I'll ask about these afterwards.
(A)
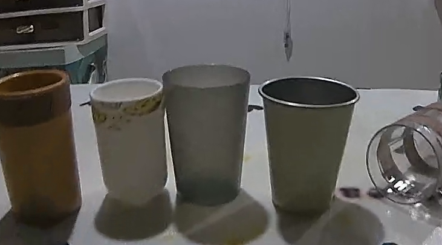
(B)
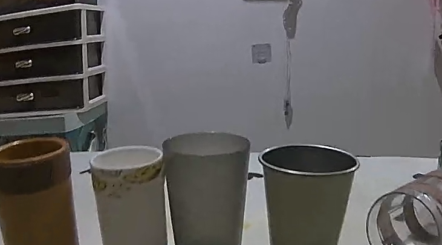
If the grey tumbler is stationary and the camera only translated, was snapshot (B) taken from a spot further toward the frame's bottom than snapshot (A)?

no

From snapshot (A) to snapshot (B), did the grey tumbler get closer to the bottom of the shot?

yes

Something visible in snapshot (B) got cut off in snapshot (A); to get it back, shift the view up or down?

up

